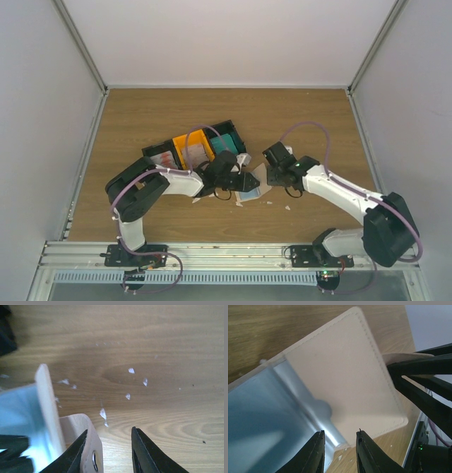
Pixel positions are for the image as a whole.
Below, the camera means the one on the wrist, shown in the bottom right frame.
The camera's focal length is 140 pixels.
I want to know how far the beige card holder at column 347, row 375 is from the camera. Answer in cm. 10.4 centimetres
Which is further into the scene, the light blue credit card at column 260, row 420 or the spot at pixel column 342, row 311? the spot at pixel column 342, row 311
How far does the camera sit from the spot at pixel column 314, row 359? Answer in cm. 10.2 centimetres
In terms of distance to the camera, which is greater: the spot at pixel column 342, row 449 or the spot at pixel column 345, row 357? the spot at pixel column 342, row 449
